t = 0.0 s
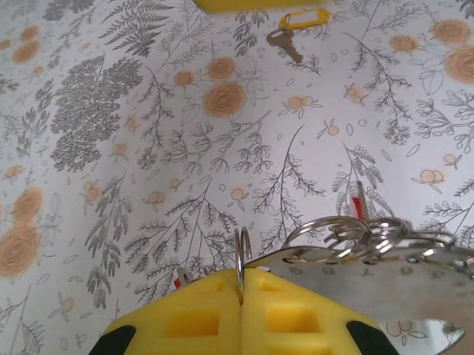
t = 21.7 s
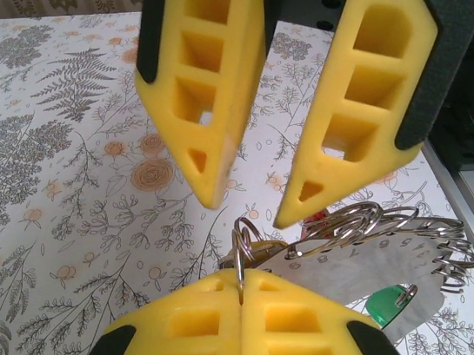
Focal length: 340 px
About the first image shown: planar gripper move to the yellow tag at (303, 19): Right: 6.6 centimeters / up: 5.3 centimeters.
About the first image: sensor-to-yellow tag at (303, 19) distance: 33.6 centimeters.
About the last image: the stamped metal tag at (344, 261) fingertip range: 3.3 centimeters.
